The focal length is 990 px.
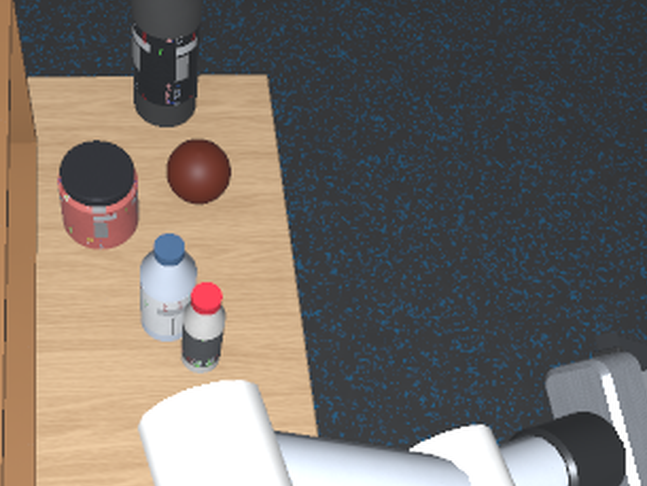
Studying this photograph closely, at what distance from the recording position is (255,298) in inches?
43.54

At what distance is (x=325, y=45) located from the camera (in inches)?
91.85

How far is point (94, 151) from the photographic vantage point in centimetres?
105.7

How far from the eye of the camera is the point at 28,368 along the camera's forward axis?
1007mm

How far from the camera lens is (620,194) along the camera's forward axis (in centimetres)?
223.8

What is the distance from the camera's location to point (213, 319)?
0.958 meters

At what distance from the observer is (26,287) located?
1056mm

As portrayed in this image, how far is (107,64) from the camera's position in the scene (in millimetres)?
2205

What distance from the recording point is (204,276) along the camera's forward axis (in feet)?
3.642
